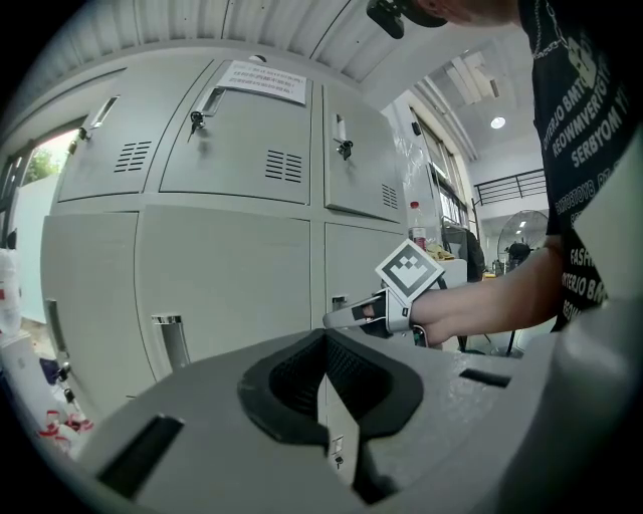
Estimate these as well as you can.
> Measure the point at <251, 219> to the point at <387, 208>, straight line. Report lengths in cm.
33.4 cm
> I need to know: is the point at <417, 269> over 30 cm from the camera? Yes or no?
no
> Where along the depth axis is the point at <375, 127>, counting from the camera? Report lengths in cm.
39.1 cm
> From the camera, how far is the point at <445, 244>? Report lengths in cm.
152.1 cm
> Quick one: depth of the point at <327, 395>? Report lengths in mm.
269 mm
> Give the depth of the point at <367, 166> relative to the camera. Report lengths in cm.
35.0 cm
